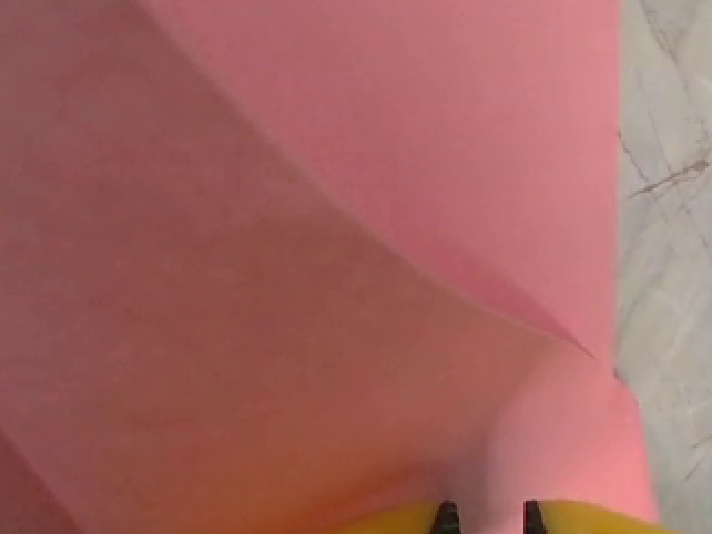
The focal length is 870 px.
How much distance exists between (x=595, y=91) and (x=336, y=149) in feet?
0.10

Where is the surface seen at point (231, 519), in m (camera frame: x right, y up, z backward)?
(-0.010, -0.022, -0.078)

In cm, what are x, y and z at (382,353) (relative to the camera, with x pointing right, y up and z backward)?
(0.3, -0.8, -8.1)

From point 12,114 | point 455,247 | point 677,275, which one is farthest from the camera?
point 677,275

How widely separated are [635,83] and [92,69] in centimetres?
5.5

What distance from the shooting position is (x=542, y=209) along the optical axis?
0.281 ft

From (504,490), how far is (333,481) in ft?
0.08

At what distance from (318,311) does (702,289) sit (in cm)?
5.7

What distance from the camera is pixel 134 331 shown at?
66 millimetres

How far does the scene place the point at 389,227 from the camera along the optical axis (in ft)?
0.25

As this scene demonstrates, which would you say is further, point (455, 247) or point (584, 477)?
point (584, 477)

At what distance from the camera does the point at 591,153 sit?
3.42 inches

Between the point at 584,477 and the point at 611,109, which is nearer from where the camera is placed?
the point at 611,109

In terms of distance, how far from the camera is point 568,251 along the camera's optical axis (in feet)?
0.29

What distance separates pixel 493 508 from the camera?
0.321 ft

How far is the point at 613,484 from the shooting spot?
0.363ft

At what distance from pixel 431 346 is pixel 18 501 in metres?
0.04

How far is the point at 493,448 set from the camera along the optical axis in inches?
3.72

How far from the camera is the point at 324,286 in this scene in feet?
0.24

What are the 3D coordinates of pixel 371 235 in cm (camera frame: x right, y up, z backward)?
(0.1, 0.3, -7.5)

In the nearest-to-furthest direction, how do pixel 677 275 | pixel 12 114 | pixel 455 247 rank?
pixel 12 114 → pixel 455 247 → pixel 677 275

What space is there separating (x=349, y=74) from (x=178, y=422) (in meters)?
0.03
